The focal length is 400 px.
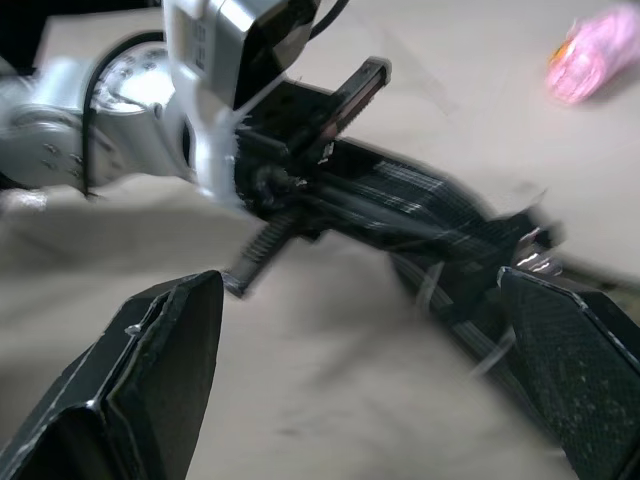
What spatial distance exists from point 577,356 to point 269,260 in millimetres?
118

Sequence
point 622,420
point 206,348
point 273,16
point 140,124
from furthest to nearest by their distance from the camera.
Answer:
point 140,124 > point 273,16 > point 206,348 > point 622,420

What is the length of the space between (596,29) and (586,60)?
39 mm

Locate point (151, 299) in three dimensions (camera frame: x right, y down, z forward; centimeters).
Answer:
(-3.1, 1.1, 7.4)

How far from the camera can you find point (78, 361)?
0.061 meters

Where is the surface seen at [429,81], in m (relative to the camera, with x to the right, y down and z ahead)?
(0.119, -0.166, 0.408)

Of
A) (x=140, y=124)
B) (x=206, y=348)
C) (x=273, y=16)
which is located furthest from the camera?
(x=140, y=124)

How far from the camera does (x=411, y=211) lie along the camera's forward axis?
0.139 m

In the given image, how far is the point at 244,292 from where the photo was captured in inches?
6.48

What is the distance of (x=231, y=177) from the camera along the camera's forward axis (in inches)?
6.59

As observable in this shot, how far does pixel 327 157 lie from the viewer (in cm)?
16.5

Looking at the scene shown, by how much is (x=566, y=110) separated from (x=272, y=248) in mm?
363

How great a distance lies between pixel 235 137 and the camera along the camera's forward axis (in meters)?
0.160

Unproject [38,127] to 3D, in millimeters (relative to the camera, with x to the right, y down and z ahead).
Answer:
(-149, -61, 210)

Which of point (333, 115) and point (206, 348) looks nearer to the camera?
point (206, 348)

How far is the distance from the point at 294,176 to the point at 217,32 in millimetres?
57

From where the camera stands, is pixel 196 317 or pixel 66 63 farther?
pixel 66 63

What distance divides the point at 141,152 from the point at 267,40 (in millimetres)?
111

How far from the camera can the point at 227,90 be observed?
5.70 inches

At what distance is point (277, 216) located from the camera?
0.169 m

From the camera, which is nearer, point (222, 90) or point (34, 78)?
point (222, 90)

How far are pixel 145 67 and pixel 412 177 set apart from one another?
0.146m

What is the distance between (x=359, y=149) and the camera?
16.4cm
